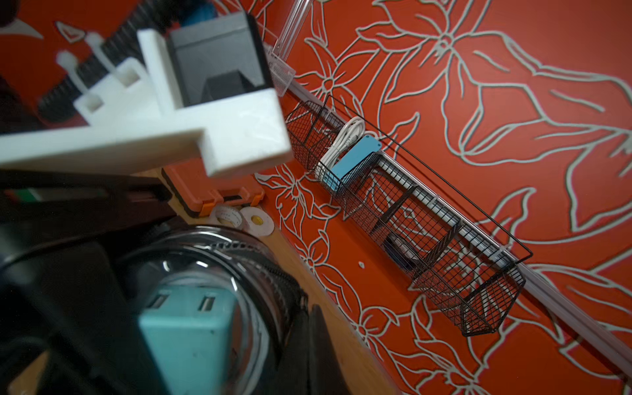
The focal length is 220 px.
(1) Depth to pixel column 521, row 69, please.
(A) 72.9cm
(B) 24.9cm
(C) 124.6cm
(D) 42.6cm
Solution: D
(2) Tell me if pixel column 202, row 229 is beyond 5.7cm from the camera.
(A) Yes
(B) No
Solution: A
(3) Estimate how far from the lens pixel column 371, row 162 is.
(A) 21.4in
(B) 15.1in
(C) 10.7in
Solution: A
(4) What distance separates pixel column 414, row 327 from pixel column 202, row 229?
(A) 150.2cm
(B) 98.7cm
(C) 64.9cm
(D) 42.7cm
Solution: C
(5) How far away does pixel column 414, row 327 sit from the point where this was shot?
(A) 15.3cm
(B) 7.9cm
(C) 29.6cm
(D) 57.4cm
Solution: D
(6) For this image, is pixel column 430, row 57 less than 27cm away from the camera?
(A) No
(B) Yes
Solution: A
